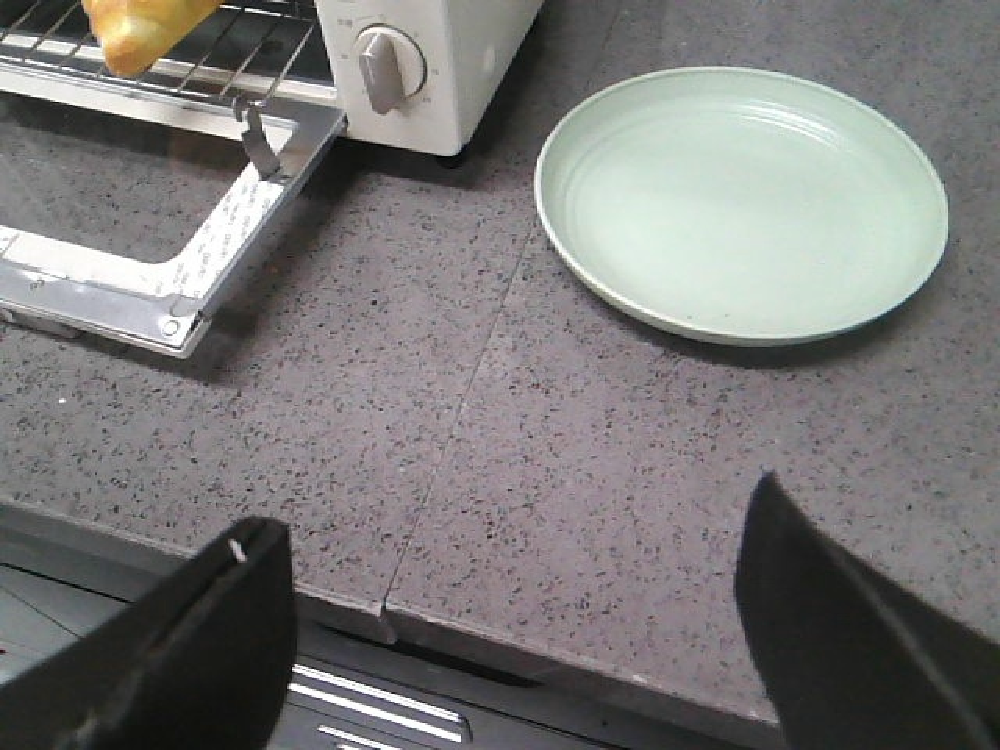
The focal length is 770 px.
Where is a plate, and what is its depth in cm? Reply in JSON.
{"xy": [741, 207], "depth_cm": 40.6}
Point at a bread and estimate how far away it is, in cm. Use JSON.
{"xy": [136, 32], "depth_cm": 36.5}
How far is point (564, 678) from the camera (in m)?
0.285
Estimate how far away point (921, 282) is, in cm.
33.8
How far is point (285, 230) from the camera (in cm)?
41.5
